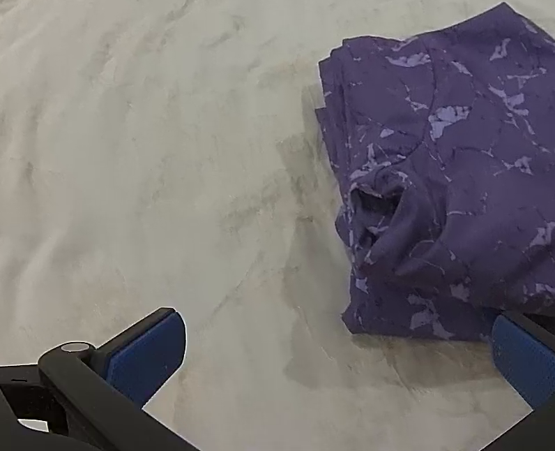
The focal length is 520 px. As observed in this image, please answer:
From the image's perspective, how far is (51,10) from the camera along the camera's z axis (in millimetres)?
474

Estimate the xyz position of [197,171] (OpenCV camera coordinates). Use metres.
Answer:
(-0.056, -0.037, 0.359)

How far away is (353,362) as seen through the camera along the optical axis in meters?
0.281

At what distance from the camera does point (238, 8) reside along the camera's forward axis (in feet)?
1.503

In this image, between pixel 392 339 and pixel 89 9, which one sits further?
pixel 89 9

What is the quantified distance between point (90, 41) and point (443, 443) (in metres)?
0.434

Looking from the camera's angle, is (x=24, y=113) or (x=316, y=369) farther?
(x=24, y=113)

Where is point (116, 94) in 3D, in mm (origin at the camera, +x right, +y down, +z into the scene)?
(-135, -105, 404)

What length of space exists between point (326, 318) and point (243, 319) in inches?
1.89

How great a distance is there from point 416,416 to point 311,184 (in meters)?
0.166

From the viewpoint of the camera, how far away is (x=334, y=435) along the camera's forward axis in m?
0.258

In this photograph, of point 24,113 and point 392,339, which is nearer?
point 392,339

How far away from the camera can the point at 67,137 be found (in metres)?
0.384

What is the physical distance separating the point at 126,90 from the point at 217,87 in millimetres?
77

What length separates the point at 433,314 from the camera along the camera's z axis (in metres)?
0.272

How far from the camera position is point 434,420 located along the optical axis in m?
0.258

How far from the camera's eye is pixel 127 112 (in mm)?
393

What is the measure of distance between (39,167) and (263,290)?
0.204m

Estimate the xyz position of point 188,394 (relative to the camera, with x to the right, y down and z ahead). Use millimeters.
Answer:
(-51, 94, 277)

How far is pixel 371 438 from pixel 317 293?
9.1 cm

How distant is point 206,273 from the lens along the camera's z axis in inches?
12.41
